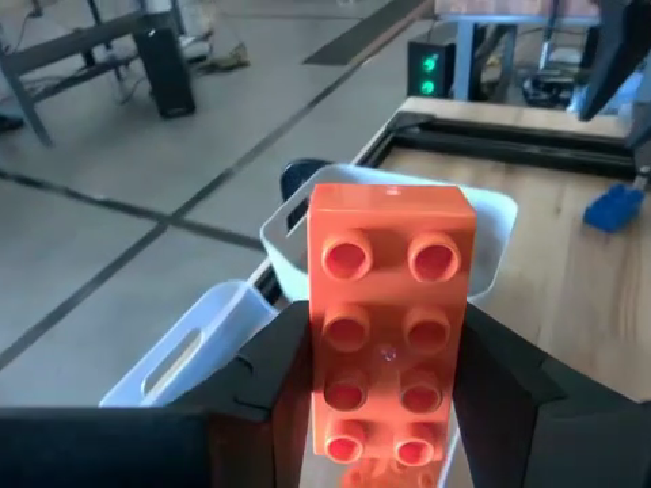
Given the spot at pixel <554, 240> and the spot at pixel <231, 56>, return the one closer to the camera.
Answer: The spot at pixel <554, 240>
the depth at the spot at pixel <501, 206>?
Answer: ~0.38 metres
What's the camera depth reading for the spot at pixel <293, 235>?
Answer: ~0.41 metres
